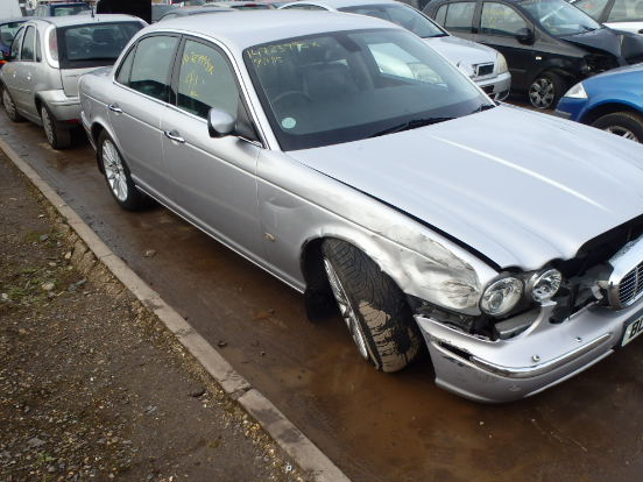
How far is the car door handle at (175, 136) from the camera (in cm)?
344.3
